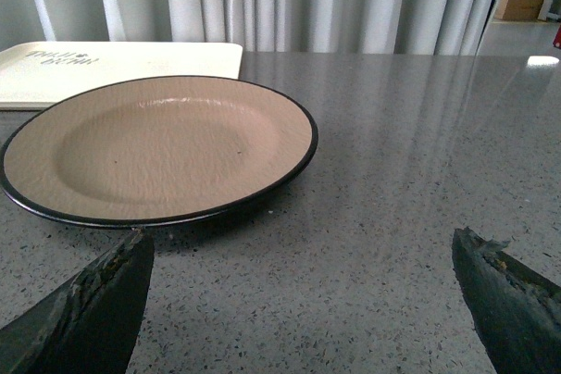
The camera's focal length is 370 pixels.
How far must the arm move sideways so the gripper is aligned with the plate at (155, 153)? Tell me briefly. Maybe 9.9 centimeters to the left.
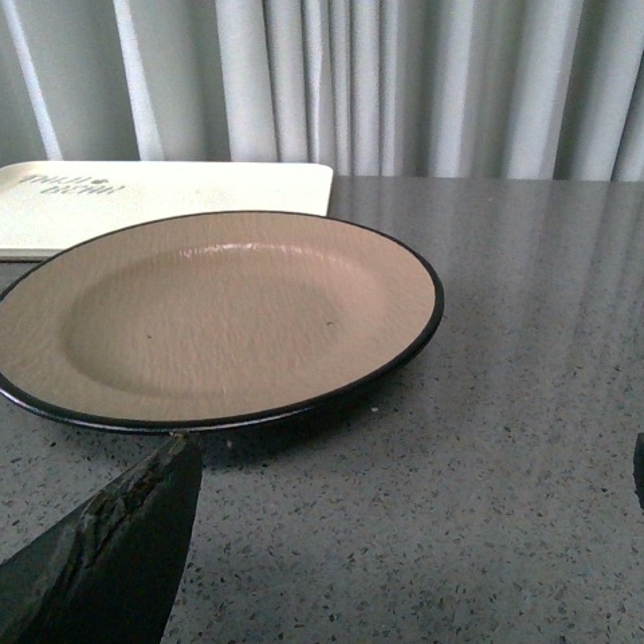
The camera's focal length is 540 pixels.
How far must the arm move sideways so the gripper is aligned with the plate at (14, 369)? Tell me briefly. Maybe 15.1 centimeters to the left.
